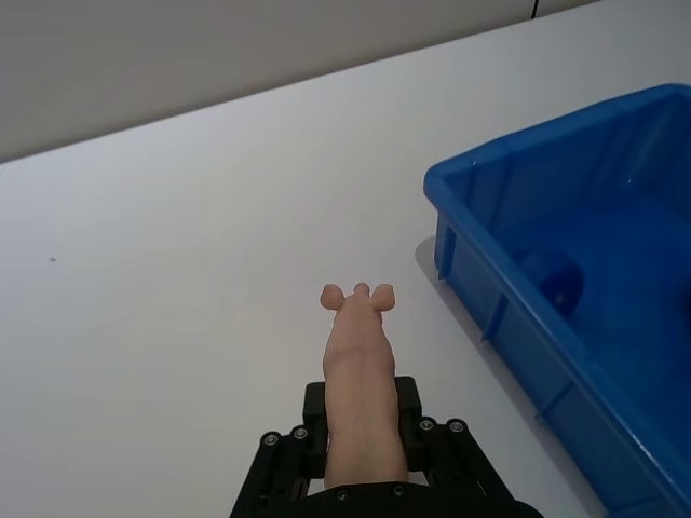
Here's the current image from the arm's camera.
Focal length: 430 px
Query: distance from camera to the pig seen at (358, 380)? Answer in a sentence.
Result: The distance from the camera to the pig seen at (358, 380) is 6.1 inches.
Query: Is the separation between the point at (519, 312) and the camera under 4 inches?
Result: no
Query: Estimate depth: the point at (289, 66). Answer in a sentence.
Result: From the viewpoint of this photo, the point at (289, 66) is 15.7 inches away.
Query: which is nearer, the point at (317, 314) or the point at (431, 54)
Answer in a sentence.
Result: Of the two, the point at (317, 314) and the point at (431, 54), the one nearest the camera is the point at (317, 314).
